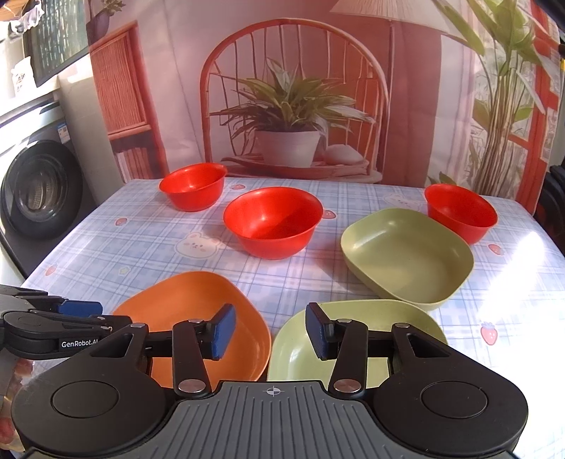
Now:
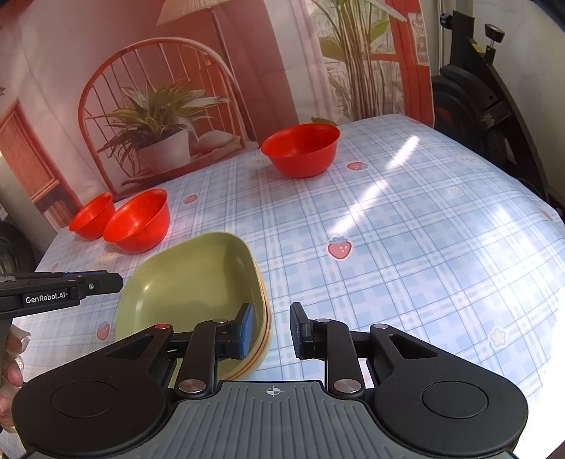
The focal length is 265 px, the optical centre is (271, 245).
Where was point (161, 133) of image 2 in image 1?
[292, 124]
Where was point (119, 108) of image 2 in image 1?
[256, 79]
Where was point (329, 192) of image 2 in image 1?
[477, 269]
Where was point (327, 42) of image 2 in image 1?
[480, 106]
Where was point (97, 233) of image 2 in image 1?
[195, 207]
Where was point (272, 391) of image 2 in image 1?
on the gripper
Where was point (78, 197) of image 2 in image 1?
[166, 152]
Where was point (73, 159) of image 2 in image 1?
[177, 110]
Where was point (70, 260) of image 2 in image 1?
[145, 223]
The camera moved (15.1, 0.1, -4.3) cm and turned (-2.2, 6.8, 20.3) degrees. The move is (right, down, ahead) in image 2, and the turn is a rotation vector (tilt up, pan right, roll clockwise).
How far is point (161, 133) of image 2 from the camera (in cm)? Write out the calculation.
Match in image 1: (292, 124)
Lens distortion: too large to triangulate
Depth ≈ 55.3 cm
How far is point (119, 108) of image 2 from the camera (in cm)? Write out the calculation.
Match in image 1: (256, 79)
Lens distortion: too large to triangulate
Depth ≈ 48.6 cm
